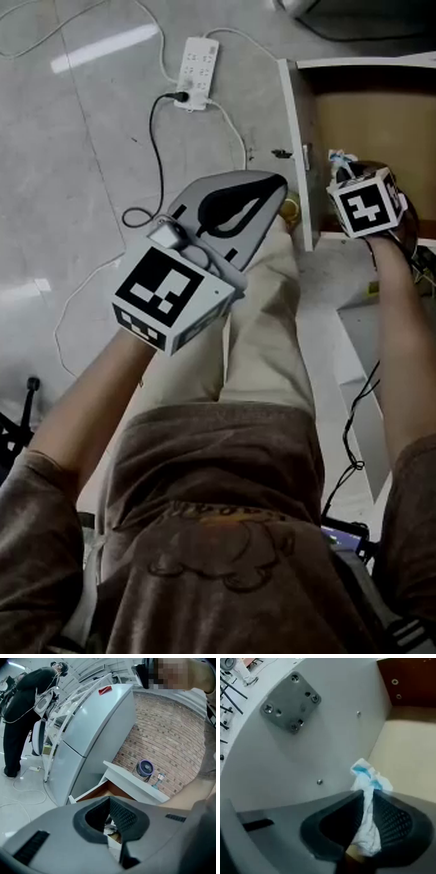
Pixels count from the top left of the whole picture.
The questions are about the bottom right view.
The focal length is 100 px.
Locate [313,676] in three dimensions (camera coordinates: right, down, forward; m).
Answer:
(-0.020, -0.077, 0.075)

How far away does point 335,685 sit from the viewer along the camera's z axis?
0.089 m

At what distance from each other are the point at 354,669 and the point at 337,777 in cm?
13.8

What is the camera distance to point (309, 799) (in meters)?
0.123

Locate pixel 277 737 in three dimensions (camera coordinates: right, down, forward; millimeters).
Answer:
(-42, -21, 84)

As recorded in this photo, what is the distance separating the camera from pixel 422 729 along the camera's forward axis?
0.106 metres

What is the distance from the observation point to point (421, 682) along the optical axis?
0.245ft

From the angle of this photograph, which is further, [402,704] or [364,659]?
[402,704]

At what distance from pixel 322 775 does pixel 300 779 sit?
0.080 ft

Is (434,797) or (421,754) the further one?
(421,754)

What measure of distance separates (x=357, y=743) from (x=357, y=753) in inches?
0.56

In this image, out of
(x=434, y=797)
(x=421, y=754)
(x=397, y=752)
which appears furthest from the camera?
(x=397, y=752)

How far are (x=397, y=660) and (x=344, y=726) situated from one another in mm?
124

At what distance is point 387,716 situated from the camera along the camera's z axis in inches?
6.24

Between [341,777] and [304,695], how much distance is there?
0.103 metres

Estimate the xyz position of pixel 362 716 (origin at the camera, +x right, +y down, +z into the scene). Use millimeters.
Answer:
(44, -68, 126)

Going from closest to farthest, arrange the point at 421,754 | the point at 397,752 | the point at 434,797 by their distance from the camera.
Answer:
the point at 434,797 < the point at 421,754 < the point at 397,752

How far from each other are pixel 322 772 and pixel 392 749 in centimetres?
11.0

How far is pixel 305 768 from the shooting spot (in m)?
0.108

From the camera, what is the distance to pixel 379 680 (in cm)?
11.6

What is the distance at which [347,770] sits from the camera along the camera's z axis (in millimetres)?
143

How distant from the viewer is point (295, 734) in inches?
3.57
